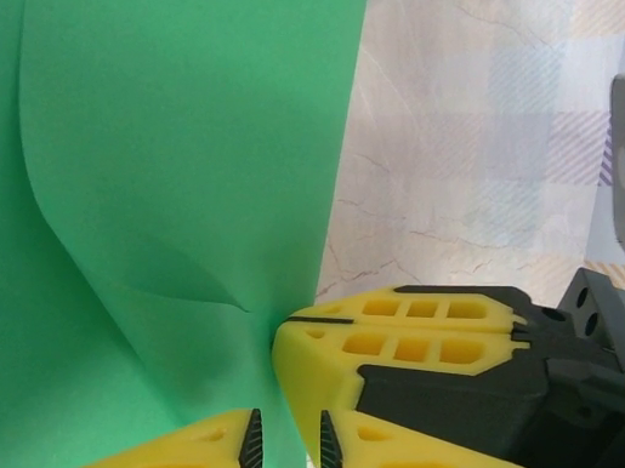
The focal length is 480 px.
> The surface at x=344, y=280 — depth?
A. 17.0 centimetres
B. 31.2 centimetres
A. 17.0 centimetres
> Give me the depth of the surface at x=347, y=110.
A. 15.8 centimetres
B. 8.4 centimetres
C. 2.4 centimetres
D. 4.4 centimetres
A. 15.8 centimetres
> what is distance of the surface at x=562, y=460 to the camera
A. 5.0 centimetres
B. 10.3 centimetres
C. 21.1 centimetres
B. 10.3 centimetres
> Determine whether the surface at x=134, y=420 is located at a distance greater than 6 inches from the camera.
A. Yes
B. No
B. No
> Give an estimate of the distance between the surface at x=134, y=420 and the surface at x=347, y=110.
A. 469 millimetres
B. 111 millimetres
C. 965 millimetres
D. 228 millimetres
B. 111 millimetres
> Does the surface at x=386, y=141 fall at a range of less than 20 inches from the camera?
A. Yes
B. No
A. Yes
